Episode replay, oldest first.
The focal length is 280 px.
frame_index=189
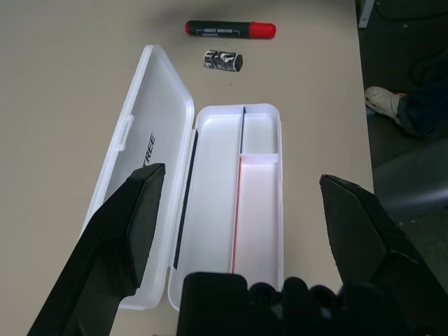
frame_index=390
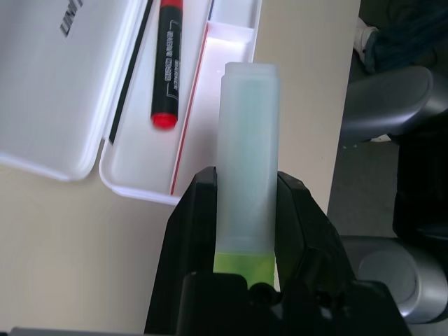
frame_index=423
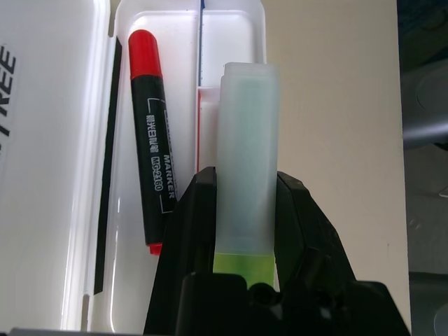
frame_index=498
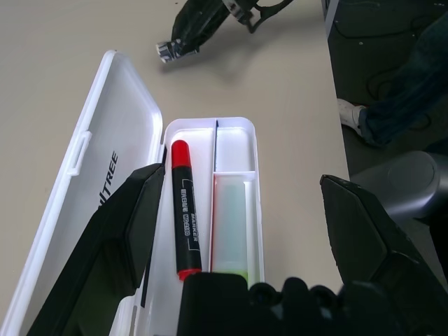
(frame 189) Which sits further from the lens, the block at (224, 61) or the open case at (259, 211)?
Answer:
The block.
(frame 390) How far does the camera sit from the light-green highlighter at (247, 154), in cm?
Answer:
10.4 centimeters.
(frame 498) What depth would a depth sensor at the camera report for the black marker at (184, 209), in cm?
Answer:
21.8 centimeters.
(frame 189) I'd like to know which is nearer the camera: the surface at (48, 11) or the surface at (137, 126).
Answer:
The surface at (137, 126).
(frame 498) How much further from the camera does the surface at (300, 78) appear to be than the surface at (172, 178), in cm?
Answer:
6.7 centimeters.
